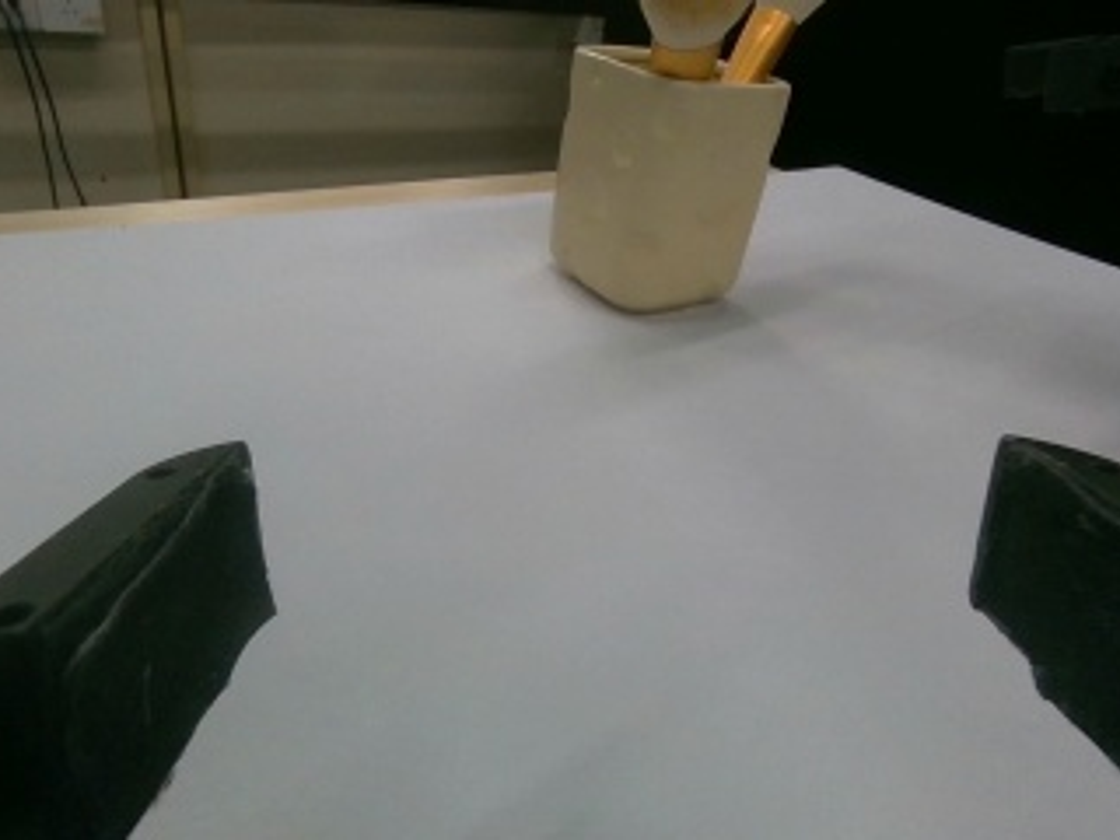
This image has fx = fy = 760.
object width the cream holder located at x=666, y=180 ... 100 mm
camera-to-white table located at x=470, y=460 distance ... 259 mm
